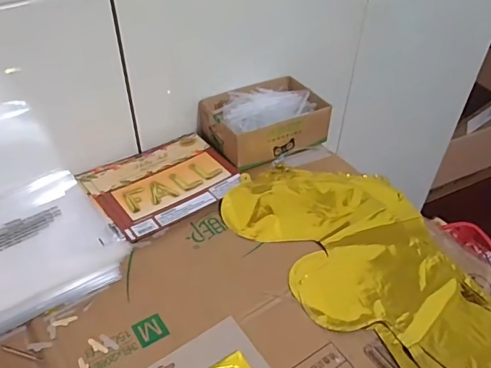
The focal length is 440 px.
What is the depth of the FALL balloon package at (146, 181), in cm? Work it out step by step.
Edges: (101, 210), (225, 158)
Real size ≈ 20.4 cm
Apparent size = √((225 − 101)² + (210 − 158)²) = 134 px
Distance from the camera = focal length × real size / apparent size = 440 × 20.4 / 134 = 67.0 cm
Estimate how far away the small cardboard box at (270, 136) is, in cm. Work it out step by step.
Edges: (206, 140), (329, 104)
Real size ≈ 21.6 cm
Apparent size = √((329 − 206)² + (140 − 104)²) = 128 px
Distance from the camera = focal length × real size / apparent size = 440 × 21.6 / 128 = 74.2 cm
